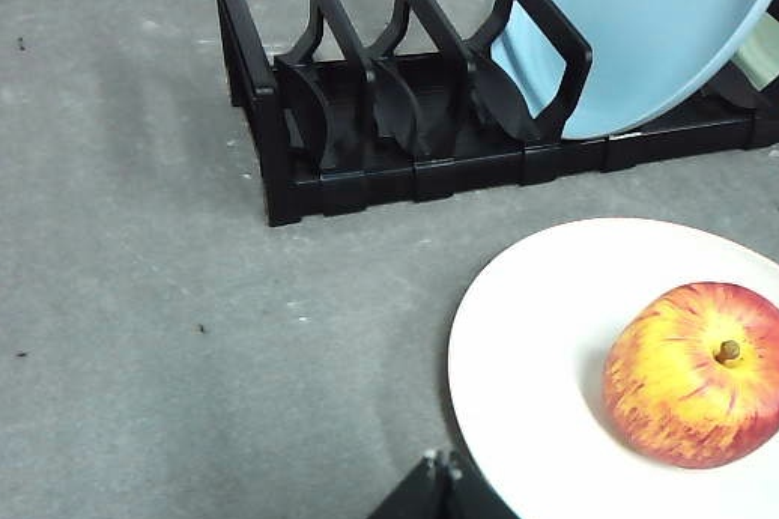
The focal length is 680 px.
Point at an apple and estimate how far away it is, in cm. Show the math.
Pixel: (707, 372)
Endpoints: (632, 447), (774, 306)
Size in pixels = √((774 - 632)² + (447 - 306)²) = 200 px
Actual size ≈ 7.7 cm
Depth = focal length · actual size / size in pixels = 680 · 7.7 / 200 = 26.2 cm
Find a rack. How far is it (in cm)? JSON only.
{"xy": [456, 128], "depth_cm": 36.4}
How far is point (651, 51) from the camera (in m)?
0.375
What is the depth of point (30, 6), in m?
0.451
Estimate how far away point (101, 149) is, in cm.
37.4
